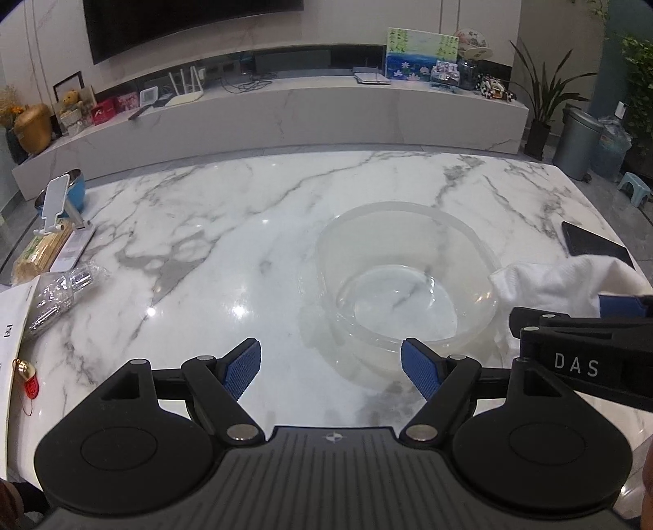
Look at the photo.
- Give the pixel coordinates of a white marble table.
- <229, 228>
- Between the blue bowl and the point at <107, 78>, which is nearer the lens?
- The blue bowl is closer to the camera.
